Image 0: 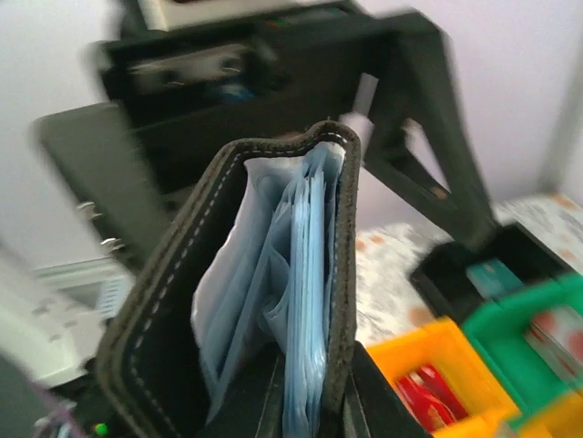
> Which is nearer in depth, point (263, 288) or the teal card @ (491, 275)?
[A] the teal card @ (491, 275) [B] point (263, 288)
[B] point (263, 288)
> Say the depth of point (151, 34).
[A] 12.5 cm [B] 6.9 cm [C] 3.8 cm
[A] 12.5 cm
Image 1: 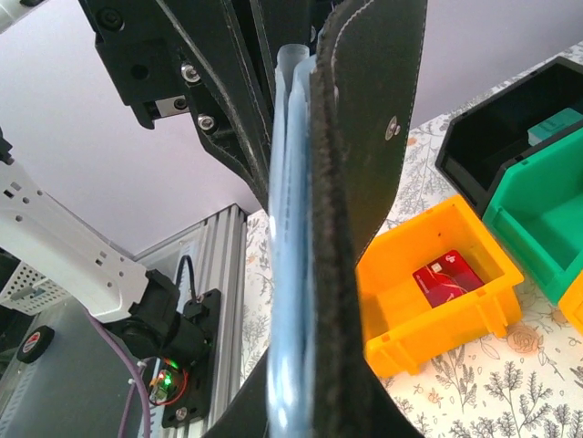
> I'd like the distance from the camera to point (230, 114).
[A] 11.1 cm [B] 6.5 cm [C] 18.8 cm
[A] 11.1 cm
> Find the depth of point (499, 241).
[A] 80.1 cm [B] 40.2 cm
[B] 40.2 cm
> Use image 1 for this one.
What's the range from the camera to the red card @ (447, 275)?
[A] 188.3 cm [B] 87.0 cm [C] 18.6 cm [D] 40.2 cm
[D] 40.2 cm
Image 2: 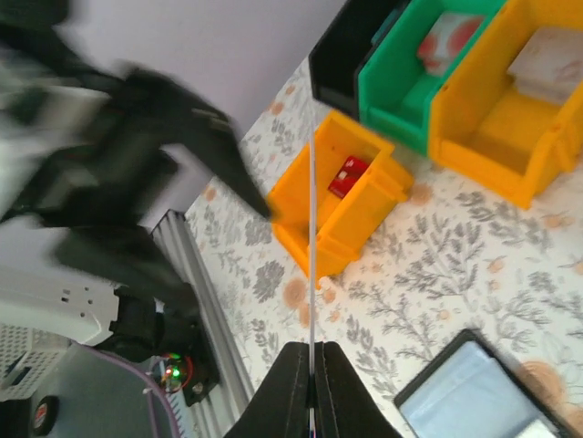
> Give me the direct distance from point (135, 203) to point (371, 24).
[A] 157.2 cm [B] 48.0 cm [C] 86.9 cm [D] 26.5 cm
[B] 48.0 cm
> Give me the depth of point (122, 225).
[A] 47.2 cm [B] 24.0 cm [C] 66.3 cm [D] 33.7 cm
[B] 24.0 cm
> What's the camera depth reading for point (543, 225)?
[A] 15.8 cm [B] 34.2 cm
[B] 34.2 cm
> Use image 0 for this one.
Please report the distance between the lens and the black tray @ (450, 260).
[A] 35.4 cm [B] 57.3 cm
[B] 57.3 cm
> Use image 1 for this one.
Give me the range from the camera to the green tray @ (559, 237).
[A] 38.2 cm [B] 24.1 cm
[A] 38.2 cm
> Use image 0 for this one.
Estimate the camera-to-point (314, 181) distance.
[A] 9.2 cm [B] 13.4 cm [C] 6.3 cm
[A] 9.2 cm
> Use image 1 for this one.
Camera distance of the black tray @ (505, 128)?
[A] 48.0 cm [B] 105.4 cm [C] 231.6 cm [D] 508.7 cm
[A] 48.0 cm
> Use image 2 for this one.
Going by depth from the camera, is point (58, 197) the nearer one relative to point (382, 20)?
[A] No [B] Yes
[B] Yes
